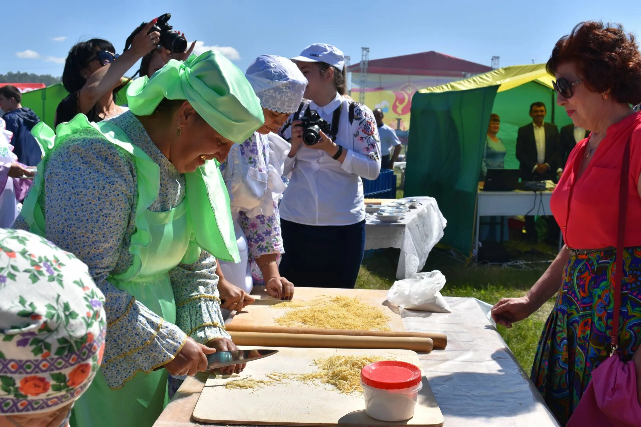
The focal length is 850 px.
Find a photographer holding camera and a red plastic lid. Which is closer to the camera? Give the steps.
Photographer holding camera: at (328, 176), depth ≈ 344.4 cm
Red plastic lid: at (390, 375), depth ≈ 191.8 cm
Depths: 191.8 < 344.4
Closer: red plastic lid
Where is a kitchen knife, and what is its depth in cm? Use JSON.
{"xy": [236, 357], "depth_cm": 204.3}
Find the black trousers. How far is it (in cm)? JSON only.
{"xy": [322, 254], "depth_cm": 339.0}
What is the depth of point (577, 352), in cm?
222.1
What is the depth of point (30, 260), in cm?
143.6
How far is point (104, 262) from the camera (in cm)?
188.1
